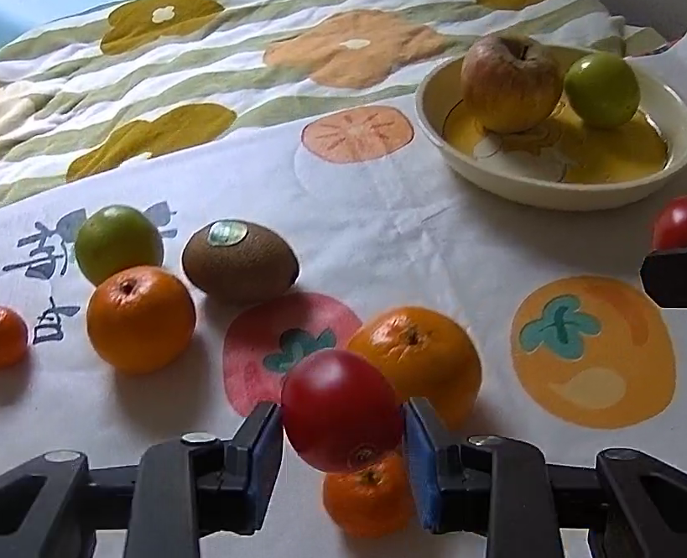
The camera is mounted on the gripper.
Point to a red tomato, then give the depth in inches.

(343, 408), 6 in

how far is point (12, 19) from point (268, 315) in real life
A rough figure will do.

Approximately 61 in

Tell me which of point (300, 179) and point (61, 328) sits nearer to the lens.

Point (61, 328)

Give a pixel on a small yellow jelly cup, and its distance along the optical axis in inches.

This image doesn't seem to have a small yellow jelly cup in it.

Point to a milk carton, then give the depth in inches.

I can't find the milk carton in this picture.

